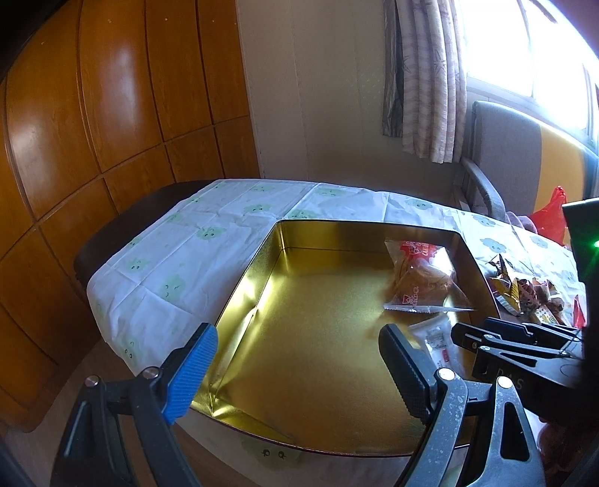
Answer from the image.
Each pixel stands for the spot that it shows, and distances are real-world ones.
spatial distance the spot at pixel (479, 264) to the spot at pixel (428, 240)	121 millimeters
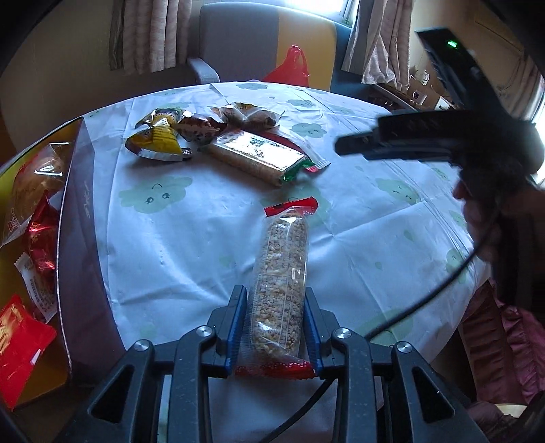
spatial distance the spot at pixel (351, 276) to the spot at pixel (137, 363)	147 millimeters
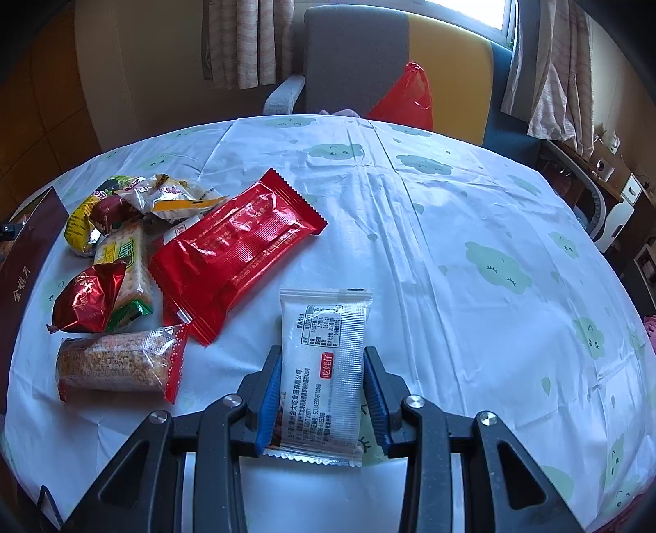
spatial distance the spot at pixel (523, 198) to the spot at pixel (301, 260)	310 millimeters
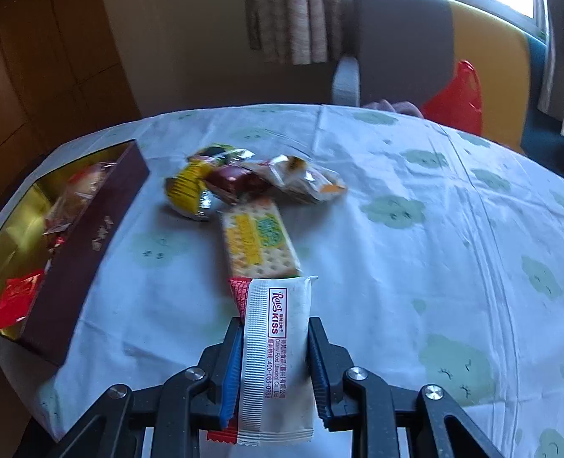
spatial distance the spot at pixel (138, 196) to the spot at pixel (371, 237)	271 millimeters
